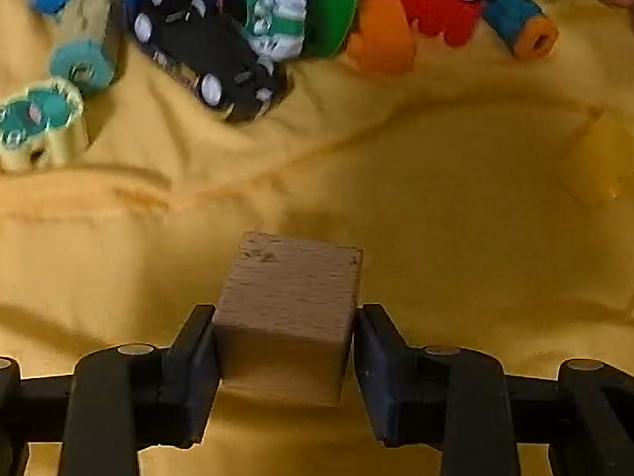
Operator: If the image is given a quarter turn counterclockwise, would the green-and-white car located at 272,0 end up below or above the small yellow brick located at 608,157?
Robot: below
Operator: Would the frog eraser located at 37,124 need a longer hook than the wooden cube located at 286,319 to pull it in to the camera?
Robot: yes
Operator: From the camera's view, which side of the green-and-white car located at 272,0 faces away from the frog eraser located at 37,124, left or right, so a sideways reach there won't hit the frog eraser located at 37,124?
Robot: right
Operator: Sweeping the black toy car located at 206,52 farther from the small yellow brick located at 608,157: fingers go on which side of the black toy car located at 206,52, right or left, in the camera view?
Robot: right
Operator: After a quarter turn to the left, which edge would the frog eraser located at 37,124 be closer to, the bottom or top?
Robot: bottom
Operator: Suppose the image is rotated 180 degrees. Which of the black toy car located at 206,52 or the small yellow brick located at 608,157 would end up nearer the top edge?
Robot: the small yellow brick
